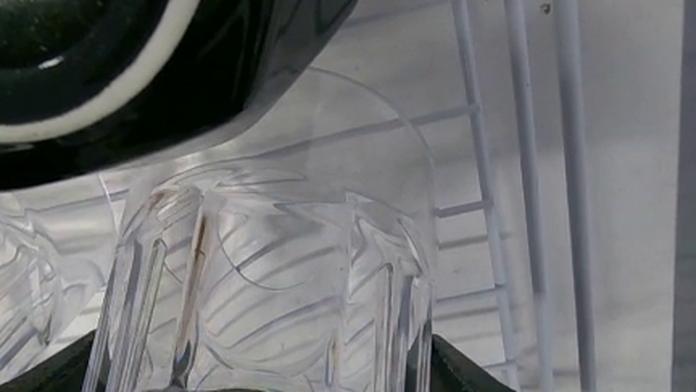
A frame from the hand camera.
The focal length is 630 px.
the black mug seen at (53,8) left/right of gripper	Left
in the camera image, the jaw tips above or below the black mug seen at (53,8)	Below
